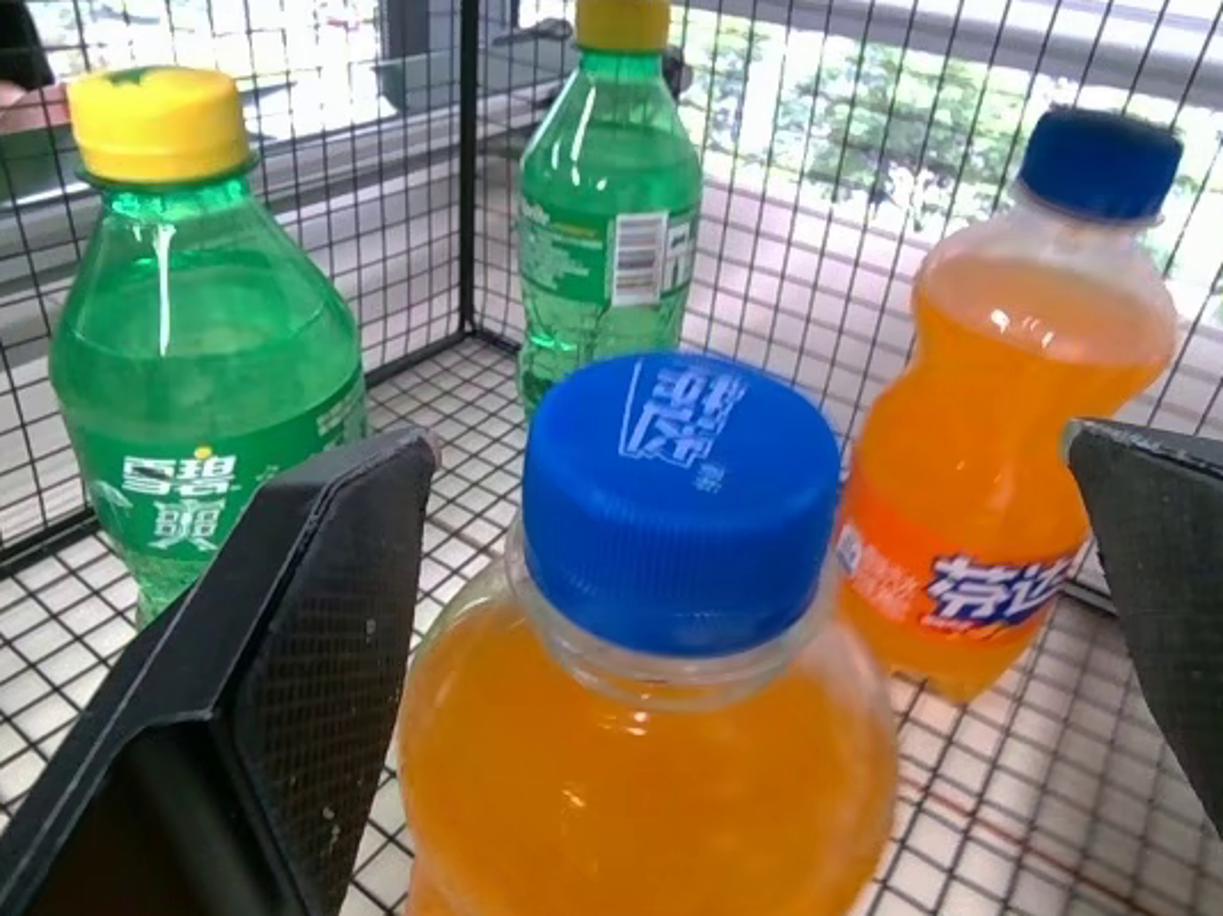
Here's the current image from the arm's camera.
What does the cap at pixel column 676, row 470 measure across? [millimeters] It's about 28 millimeters across.
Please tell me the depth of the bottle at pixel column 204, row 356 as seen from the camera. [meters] It's roughly 0.17 meters from the lens.
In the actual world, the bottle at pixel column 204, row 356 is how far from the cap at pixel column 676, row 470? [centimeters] Somewhere around 13 centimeters.
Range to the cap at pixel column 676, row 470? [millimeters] Maybe 78 millimeters.
